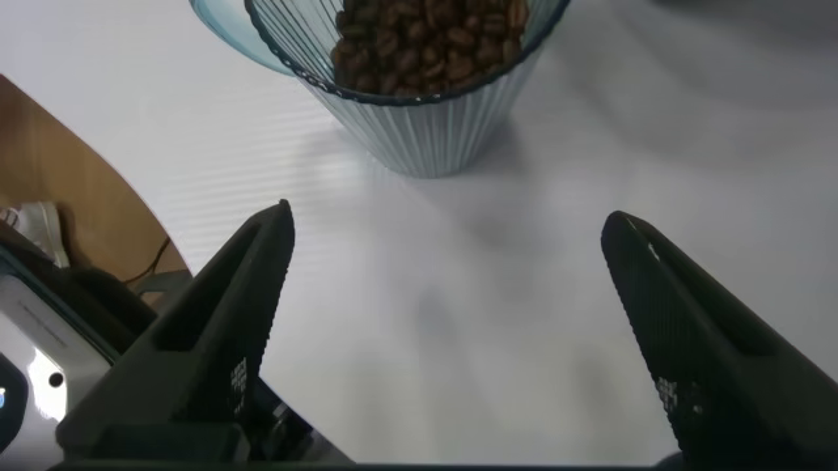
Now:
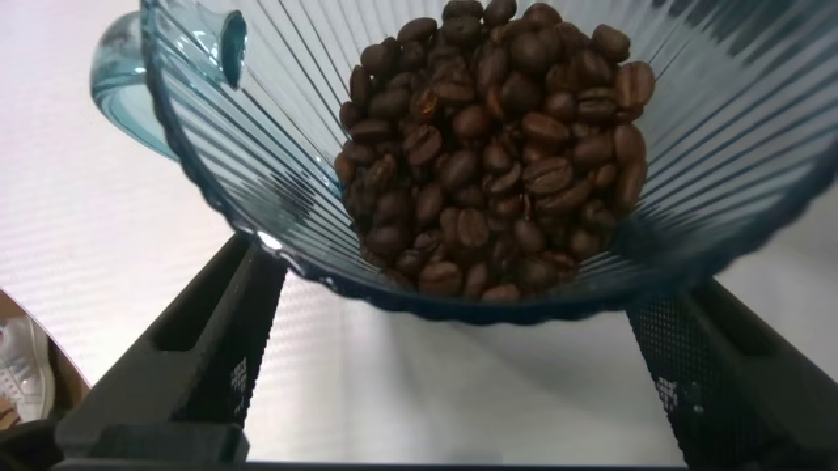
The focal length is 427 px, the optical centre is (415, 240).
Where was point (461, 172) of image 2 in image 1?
[408, 62]
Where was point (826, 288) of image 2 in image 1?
[672, 174]
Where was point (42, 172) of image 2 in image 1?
[106, 51]
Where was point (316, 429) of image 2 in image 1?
[311, 246]
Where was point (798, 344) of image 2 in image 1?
[644, 210]
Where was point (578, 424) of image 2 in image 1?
[487, 252]
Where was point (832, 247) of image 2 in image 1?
[683, 146]
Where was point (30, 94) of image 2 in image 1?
out of view
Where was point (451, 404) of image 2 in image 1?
[403, 235]
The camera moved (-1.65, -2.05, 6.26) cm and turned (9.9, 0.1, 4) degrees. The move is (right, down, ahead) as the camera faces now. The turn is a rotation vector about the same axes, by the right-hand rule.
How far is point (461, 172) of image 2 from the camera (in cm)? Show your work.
In image 1: (408, 62)
Lens distortion: small
With the camera's turn undone = (408, 62) rotated by (-9.9, -0.1, -4) degrees = (398, 144)
Parallax in x = 398 - 461 = -63 px
Pixels from centre = 398 - 415 = -17 px
Depth = (focal length · move right - pixels from centre · move ahead) / parallax = (427 · (-1.65) - (-17) · 6.26) / (-63) = (-704.55 - (-106.42)) / (-63) = -598.13 / (-63) = 9.5 cm
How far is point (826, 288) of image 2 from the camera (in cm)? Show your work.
In image 1: (672, 174)
Lens distortion: small
With the camera's turn undone = (672, 174) rotated by (-9.9, -0.1, -4) degrees = (665, 231)
Parallax in x = 665 - 826 = -161 px
Pixels from centre = 665 - 415 = 250 px
Depth = (focal length · move right - pixels from centre · move ahead) / parallax = (427 · (-1.65) - 250 · 6.26) / (-161) = (-704.55 - 1565) / (-161) = -2269.55 / (-161) = 14.1 cm
